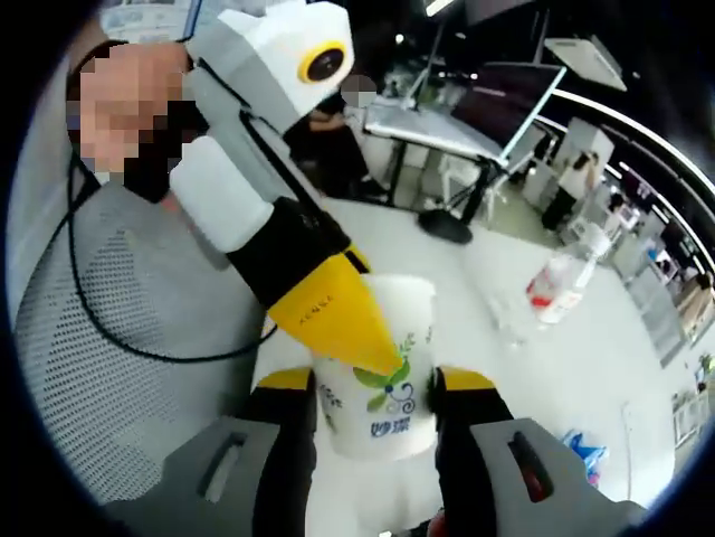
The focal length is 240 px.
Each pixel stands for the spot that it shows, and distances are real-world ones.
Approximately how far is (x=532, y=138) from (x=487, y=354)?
15.340ft

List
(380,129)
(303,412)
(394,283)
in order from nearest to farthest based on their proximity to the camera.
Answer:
(303,412), (394,283), (380,129)

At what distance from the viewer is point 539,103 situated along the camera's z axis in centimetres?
25.4

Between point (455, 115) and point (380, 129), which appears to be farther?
point (455, 115)

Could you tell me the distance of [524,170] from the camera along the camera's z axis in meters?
3.322

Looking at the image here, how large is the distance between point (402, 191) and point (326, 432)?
183.7 cm

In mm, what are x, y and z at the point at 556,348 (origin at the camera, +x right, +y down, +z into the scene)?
(282, 129, 254)

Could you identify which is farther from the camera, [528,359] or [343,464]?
[528,359]

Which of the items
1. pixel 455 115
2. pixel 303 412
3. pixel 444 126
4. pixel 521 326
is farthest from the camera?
pixel 455 115

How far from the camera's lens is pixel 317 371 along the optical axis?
92 millimetres

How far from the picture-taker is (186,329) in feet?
0.580

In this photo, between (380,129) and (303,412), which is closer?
(303,412)

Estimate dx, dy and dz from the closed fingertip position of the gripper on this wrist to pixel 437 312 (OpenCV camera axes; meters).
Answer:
(0.068, 0.003, 0.135)

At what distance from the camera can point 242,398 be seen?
15.4 cm

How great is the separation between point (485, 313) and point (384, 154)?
1483 mm

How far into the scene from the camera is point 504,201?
9.442ft

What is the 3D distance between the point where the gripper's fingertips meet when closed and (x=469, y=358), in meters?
0.146

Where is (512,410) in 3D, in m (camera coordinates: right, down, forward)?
(0.154, 0.158, 0.183)

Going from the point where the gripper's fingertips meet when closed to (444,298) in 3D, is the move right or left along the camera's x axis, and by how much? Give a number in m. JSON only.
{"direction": "right", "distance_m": 0.082}

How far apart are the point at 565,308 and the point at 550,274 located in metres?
0.043

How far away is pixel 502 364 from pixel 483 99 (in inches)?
21.27

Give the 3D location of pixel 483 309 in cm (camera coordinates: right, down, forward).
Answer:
(15.0, 6.2, 28.3)

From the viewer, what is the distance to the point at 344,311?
2.83 inches

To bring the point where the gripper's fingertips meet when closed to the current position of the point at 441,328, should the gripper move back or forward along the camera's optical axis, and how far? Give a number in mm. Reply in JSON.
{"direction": "forward", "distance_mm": 120}

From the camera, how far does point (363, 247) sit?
1.037 ft

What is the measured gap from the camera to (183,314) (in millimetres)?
186

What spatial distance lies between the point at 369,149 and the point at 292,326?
159.6 centimetres
